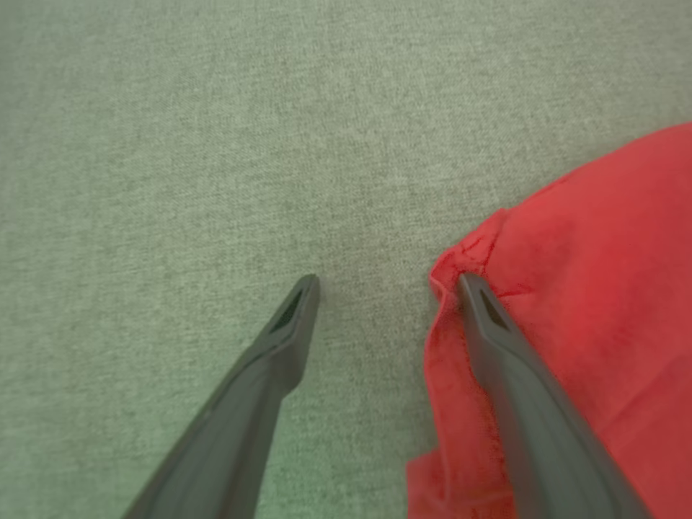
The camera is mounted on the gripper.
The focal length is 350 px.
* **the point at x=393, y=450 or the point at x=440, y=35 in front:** The point at x=393, y=450.
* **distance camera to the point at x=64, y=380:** 11 centimeters.
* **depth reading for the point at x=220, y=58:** 14 centimeters.
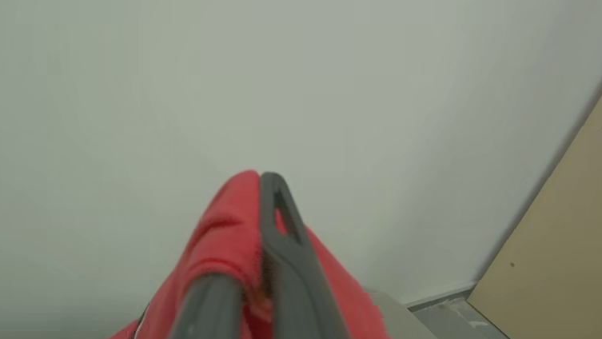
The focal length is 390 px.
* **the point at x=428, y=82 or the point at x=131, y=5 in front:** The point at x=131, y=5.
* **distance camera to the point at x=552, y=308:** 118 centimeters.
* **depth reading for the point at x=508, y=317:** 128 centimeters.
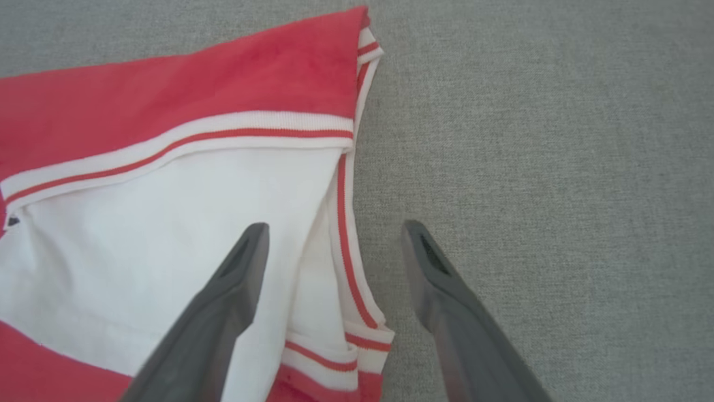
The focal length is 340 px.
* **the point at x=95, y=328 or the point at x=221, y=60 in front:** The point at x=95, y=328.
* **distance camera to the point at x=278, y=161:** 15 centimeters.
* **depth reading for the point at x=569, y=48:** 18 centimeters.
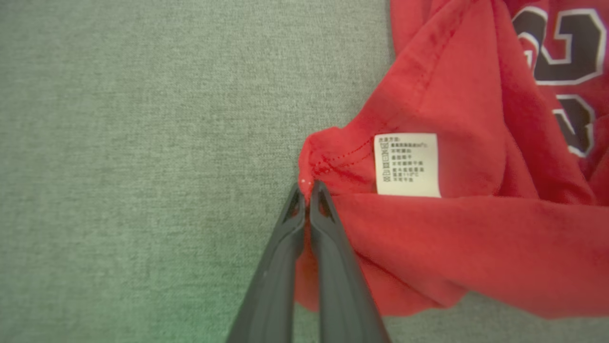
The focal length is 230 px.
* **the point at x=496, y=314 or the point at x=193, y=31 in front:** The point at x=496, y=314.
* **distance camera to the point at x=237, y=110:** 11 centimeters.
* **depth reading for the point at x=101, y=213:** 9 centimeters.
